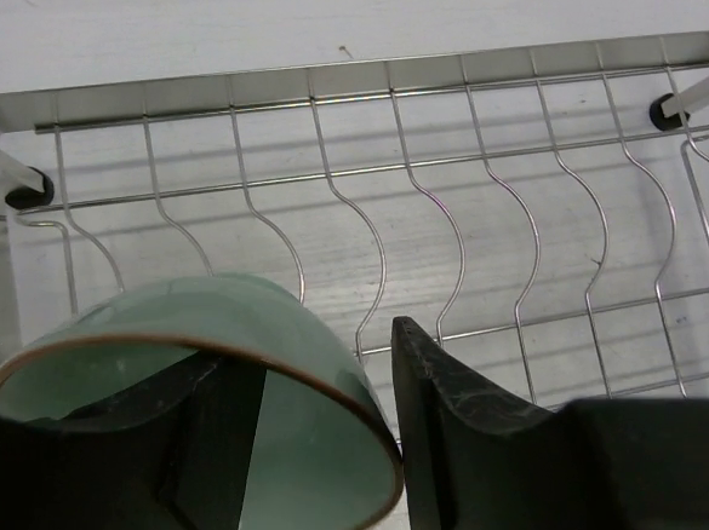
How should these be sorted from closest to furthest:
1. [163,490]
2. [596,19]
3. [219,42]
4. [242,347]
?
[163,490] → [242,347] → [219,42] → [596,19]

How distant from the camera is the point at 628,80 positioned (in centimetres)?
30.6

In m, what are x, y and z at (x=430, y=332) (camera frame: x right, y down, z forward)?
(0.042, 0.037, 0.265)

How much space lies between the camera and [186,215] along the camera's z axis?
0.831ft

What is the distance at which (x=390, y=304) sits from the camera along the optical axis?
26.3cm

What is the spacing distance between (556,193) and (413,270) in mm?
102

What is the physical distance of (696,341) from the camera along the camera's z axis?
0.946 feet

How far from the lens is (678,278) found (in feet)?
0.959

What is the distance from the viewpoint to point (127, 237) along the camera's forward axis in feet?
0.810

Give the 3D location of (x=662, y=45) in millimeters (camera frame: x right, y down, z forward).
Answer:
(160, -114, 250)

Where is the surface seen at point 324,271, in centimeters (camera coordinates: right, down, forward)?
(-1.7, 0.4, 26.0)

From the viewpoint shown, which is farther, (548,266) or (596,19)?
(596,19)

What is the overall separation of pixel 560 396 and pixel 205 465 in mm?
237

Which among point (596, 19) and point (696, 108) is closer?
point (696, 108)

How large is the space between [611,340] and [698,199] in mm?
110

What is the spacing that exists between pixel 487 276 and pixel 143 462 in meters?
0.237

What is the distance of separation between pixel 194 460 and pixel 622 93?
0.330 meters

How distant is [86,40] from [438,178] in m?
0.210

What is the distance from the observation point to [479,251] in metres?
0.275

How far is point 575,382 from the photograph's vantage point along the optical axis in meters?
0.273

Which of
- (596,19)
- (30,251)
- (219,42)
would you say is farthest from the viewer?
(596,19)

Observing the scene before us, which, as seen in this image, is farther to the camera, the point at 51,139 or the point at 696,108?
the point at 696,108

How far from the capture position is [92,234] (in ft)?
0.802
